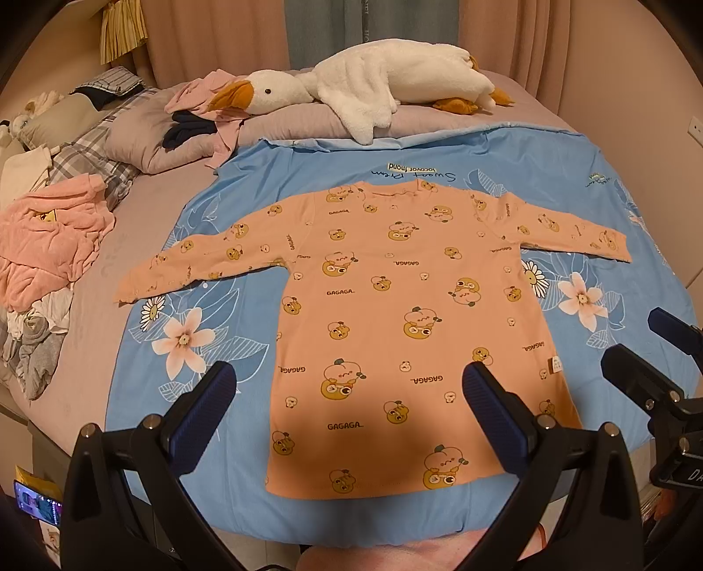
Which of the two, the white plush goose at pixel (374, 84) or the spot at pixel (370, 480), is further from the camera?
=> white plush goose at pixel (374, 84)
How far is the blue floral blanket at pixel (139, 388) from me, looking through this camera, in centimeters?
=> 26.7
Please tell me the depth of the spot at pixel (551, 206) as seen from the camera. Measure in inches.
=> 17.2
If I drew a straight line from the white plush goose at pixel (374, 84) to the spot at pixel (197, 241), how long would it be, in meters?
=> 0.520
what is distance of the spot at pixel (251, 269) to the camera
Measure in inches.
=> 14.4
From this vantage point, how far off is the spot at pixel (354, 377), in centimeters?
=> 27.6
